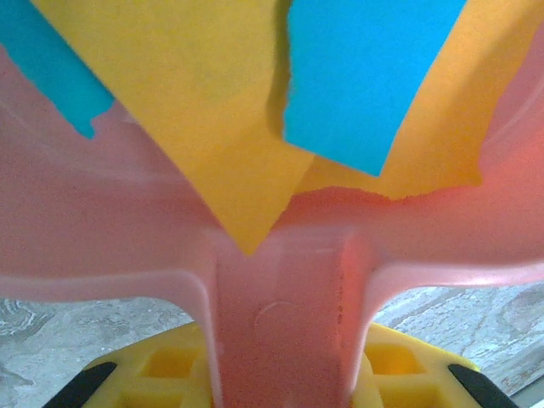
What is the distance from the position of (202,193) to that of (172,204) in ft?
0.04

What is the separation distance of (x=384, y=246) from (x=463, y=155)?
0.03 m

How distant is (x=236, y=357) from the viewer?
63 millimetres

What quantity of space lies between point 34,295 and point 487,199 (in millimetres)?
79

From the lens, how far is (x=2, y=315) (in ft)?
0.34

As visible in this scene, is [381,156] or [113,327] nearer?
[381,156]

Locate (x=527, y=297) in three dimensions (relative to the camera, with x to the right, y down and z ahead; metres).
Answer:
(0.110, 0.041, 0.144)

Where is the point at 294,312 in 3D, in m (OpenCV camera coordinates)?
(0.003, 0.020, 0.061)

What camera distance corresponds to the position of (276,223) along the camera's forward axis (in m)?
0.06

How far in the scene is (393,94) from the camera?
5.6 centimetres

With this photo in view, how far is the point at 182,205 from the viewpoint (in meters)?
0.07

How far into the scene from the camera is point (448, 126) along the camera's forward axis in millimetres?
65

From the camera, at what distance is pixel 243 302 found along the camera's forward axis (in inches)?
2.37

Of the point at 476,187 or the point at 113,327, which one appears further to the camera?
the point at 113,327

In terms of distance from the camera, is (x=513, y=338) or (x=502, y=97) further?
(x=513, y=338)

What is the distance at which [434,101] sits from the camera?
0.06 m

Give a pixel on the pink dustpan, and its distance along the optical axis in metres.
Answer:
(127,246), 0.054 metres
